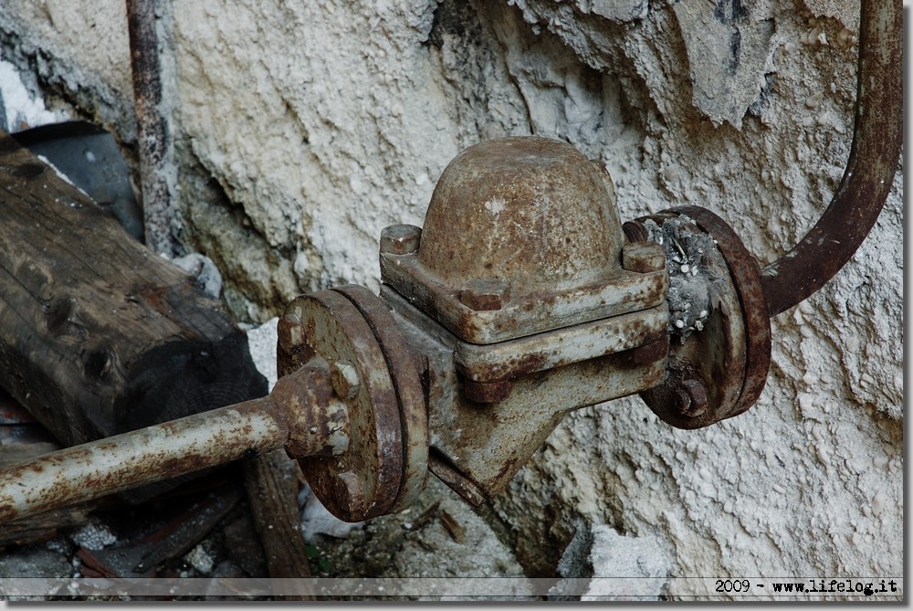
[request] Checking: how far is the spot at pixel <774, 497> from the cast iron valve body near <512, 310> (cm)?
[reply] 32.9 cm
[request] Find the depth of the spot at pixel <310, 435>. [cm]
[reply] 66.1 cm
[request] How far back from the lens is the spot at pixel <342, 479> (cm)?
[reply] 66.5 cm
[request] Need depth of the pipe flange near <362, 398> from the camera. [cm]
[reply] 64.5 cm
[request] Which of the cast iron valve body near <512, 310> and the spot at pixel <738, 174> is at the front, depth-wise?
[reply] The cast iron valve body near <512, 310>
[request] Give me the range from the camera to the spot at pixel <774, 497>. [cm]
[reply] 88.9 cm
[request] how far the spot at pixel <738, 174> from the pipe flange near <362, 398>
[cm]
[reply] 33.7 cm
